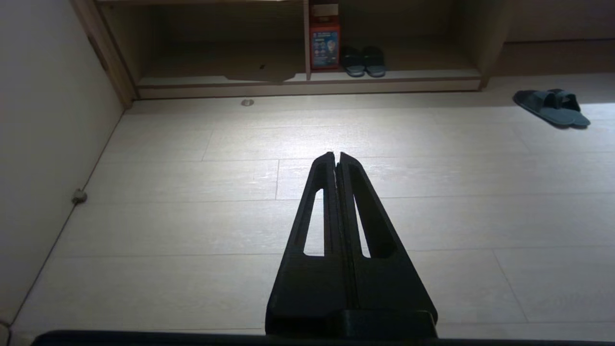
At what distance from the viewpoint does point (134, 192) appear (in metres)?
1.048

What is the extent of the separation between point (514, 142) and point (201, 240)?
1.172 metres

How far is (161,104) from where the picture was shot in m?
1.436

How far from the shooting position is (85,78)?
1.152m

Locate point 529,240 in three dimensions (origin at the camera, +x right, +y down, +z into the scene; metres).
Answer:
(0.625, 0.185, 0.874)

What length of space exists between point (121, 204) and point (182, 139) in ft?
1.150

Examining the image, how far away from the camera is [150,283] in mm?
819

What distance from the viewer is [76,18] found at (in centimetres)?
113.2

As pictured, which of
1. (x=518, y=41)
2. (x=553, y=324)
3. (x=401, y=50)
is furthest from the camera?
(x=518, y=41)

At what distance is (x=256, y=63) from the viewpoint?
1550 millimetres

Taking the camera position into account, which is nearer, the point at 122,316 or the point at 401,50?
the point at 122,316

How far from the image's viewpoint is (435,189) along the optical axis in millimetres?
1021

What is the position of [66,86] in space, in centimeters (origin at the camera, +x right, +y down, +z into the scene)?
(-81.9, -29.7, 104.6)

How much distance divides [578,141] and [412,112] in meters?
0.621

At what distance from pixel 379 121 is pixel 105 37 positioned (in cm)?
116.0

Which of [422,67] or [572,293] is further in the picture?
[422,67]

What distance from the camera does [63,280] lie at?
0.835 metres

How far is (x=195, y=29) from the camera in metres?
1.729

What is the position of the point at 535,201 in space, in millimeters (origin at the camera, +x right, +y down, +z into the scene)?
(713, 83, 973)

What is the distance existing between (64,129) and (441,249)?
123.4 centimetres

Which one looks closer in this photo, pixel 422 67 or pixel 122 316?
pixel 122 316

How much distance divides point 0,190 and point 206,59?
1066 mm

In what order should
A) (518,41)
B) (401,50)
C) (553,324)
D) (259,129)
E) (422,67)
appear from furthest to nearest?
1. (518,41)
2. (401,50)
3. (422,67)
4. (259,129)
5. (553,324)
